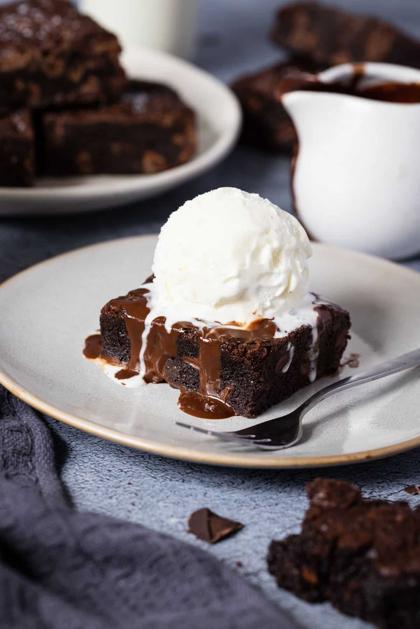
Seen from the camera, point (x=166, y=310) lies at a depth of 0.40 m.
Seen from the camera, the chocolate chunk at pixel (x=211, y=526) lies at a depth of 0.35 m.
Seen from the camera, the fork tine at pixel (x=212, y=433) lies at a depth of 0.36 m.
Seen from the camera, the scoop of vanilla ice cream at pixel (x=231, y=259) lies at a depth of 0.39 m.
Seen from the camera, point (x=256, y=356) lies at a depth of 0.39 m.
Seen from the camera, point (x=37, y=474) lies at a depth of 0.36 m.
